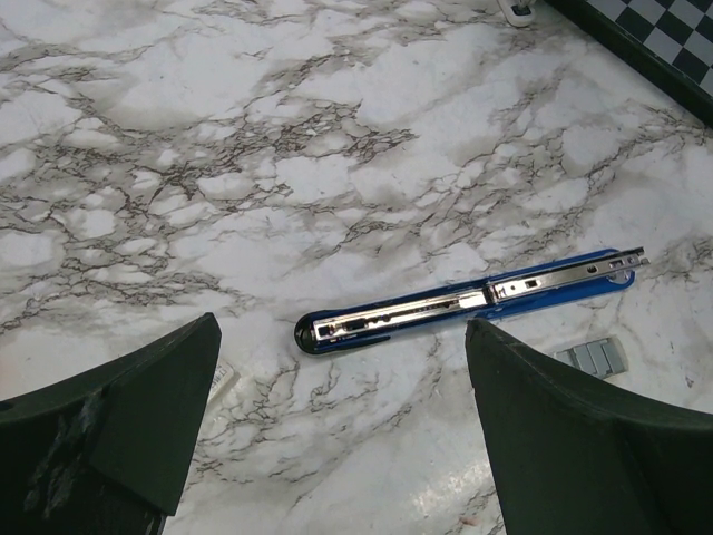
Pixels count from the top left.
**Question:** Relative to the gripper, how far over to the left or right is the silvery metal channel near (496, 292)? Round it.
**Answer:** My estimate is 10 centimeters to the right.

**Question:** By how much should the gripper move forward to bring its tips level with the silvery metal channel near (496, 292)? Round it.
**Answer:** Still 11 centimeters.

